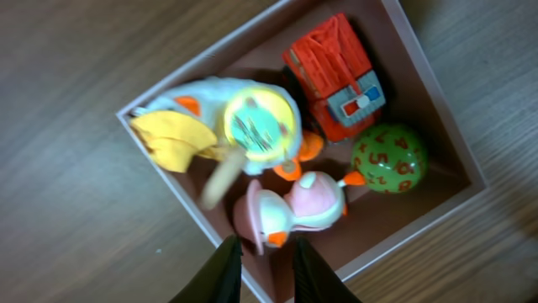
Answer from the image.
Q1. Who is nearer to the camera, the red toy or the container?
A1. the red toy

Q2. How wide is the red toy where the fingers would close on it?
A2. 5.4 cm

Q3. How far are the red toy at (x=325, y=59) and the container at (x=387, y=218) from each other?
A3. 14.3 cm

